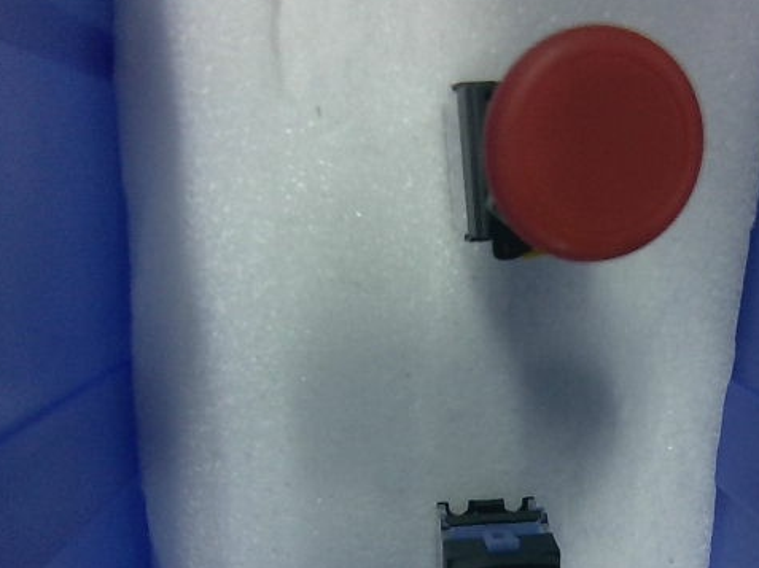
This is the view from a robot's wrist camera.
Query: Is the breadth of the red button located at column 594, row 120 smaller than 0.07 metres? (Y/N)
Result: Y.
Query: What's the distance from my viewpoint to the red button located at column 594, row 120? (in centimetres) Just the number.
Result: 12.0
